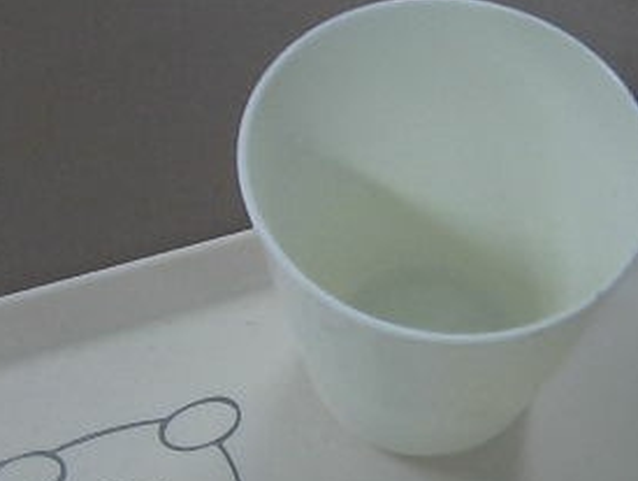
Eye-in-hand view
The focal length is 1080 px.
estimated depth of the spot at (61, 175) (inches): 12
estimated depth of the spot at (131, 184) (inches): 12
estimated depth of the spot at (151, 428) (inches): 10
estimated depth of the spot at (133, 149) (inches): 12
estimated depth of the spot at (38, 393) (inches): 10
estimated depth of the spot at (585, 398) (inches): 10
